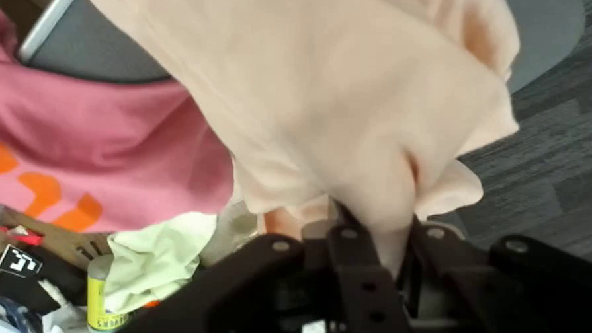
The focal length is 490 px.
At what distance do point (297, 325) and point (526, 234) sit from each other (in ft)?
6.571

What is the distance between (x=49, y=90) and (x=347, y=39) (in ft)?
0.650

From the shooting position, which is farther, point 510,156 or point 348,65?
point 510,156

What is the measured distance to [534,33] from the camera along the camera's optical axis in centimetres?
81.3

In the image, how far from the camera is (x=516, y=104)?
155.8cm

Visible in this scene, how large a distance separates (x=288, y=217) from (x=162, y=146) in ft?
0.571

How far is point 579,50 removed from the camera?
144.7cm

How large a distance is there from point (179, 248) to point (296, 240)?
75.1cm

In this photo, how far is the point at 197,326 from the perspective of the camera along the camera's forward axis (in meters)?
0.092

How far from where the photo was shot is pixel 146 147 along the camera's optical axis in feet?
0.992

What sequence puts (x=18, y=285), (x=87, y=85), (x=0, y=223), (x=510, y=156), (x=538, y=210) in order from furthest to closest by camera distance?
(x=538, y=210) > (x=510, y=156) > (x=18, y=285) > (x=0, y=223) > (x=87, y=85)

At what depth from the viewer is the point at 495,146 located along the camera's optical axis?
65.15 inches

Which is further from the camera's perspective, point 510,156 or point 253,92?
point 510,156

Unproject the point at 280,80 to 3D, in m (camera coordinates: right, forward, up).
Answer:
(-0.005, 0.135, 0.024)

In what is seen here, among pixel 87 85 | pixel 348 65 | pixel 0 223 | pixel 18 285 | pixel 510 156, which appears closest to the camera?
pixel 348 65

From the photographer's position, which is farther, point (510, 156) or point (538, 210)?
point (538, 210)

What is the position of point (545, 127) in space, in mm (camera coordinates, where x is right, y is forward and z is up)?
(811, 1613, 130)

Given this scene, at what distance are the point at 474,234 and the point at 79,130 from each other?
183.7cm

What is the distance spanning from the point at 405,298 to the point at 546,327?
0.049 m

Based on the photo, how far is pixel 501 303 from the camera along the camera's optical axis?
9.5 centimetres

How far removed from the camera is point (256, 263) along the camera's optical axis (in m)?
0.113

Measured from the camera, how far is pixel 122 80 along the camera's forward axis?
27.6 cm

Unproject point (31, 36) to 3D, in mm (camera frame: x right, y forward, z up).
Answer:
(-141, 251, 70)
